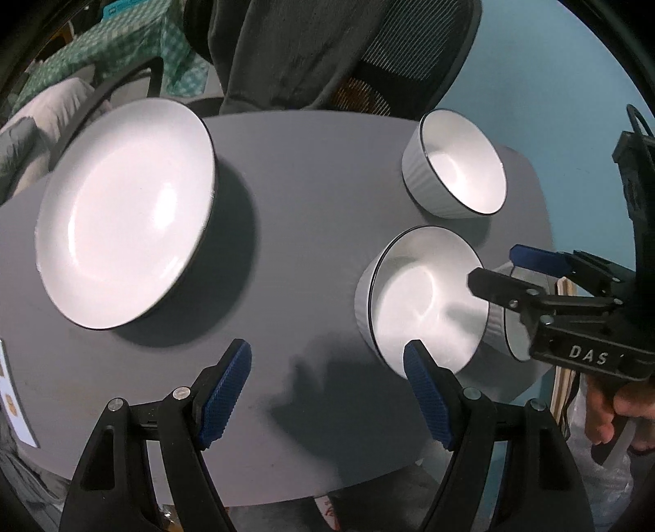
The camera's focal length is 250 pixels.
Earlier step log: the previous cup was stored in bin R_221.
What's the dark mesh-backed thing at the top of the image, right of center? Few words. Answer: A chair
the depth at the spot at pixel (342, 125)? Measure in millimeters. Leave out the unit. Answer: 197
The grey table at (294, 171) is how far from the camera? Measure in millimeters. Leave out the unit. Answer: 182
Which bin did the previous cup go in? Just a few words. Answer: Bin R_221
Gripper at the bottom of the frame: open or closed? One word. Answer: Open
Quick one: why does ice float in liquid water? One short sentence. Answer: Ice is less dense than liquid water.
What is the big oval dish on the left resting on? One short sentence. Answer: It's resting on the grey table.
